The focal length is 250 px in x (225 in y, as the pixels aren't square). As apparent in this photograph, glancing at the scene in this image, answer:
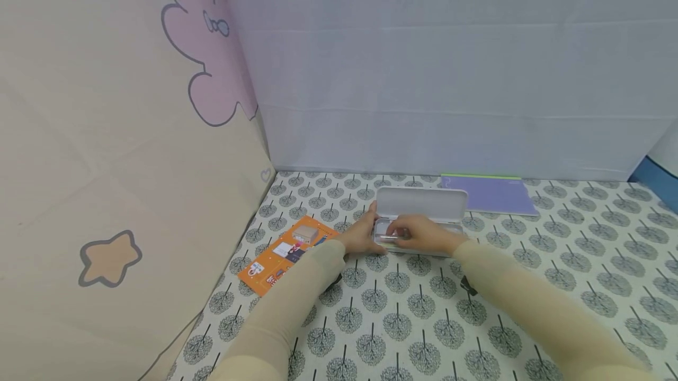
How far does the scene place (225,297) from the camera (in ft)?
1.727

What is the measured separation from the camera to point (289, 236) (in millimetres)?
612

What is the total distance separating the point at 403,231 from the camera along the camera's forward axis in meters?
0.559

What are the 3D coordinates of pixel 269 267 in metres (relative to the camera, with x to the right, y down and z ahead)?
(-0.156, 0.188, 0.558)

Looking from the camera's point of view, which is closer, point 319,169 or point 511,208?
point 511,208

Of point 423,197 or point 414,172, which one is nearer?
point 423,197

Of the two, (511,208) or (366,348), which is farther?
(511,208)

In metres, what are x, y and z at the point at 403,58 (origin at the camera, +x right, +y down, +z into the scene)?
(0.136, -0.314, 0.544)

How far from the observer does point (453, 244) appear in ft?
1.444

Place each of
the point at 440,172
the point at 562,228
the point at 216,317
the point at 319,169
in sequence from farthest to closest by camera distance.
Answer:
the point at 319,169 → the point at 440,172 → the point at 562,228 → the point at 216,317

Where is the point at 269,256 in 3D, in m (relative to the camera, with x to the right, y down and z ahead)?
(-0.162, 0.167, 0.577)

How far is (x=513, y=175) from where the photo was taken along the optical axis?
696 millimetres

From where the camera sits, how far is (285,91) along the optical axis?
65.3 centimetres

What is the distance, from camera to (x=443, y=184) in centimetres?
70.3

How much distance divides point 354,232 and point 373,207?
105 millimetres

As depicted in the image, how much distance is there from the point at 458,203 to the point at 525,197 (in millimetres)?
220

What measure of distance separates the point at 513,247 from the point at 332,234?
1.305 feet

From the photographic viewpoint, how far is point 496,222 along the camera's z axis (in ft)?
1.969

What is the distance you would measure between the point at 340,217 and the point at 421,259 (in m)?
0.226

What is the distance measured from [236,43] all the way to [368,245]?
0.605 meters

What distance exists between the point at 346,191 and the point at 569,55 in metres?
0.576

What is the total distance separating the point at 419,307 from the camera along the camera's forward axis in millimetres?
477

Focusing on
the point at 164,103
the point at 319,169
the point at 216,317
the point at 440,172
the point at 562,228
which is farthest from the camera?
the point at 319,169
